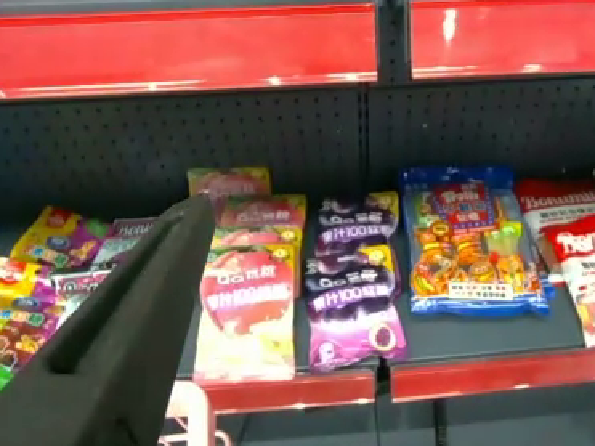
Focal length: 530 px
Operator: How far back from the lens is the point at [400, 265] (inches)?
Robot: about 26.2in
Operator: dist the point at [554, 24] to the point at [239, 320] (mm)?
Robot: about 467mm
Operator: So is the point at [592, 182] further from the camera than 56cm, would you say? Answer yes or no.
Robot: yes
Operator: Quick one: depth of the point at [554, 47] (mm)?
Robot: about 275mm
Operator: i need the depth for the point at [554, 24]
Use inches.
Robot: about 10.6in
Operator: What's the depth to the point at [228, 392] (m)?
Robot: about 0.607m
